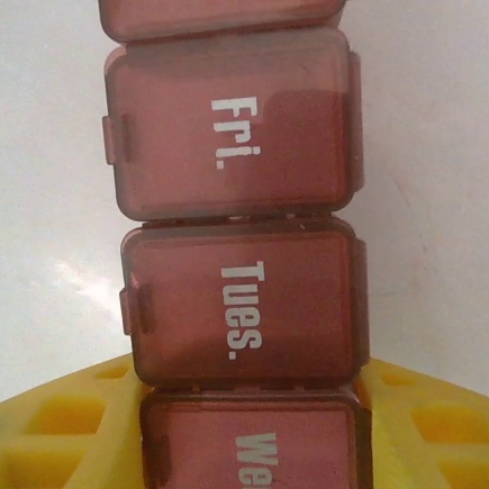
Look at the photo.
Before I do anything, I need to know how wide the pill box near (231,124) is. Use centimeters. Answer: 2.7
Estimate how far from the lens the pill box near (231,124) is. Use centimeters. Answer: 6.7
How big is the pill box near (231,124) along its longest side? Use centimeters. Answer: 4.0
